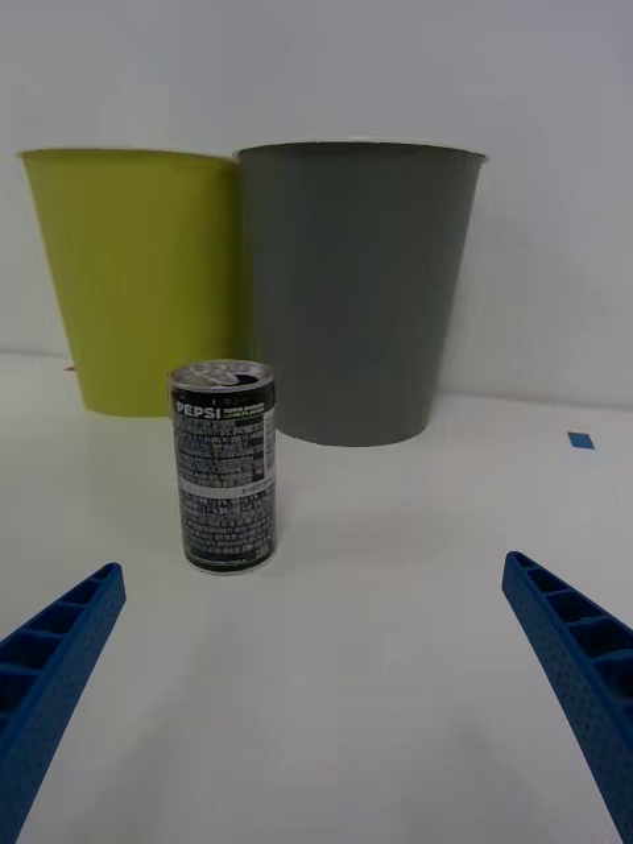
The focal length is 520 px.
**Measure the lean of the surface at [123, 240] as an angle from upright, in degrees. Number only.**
9

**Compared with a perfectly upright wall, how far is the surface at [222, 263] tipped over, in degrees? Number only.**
8

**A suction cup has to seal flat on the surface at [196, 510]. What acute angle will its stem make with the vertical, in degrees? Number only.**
89

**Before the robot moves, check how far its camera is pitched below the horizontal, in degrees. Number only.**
21

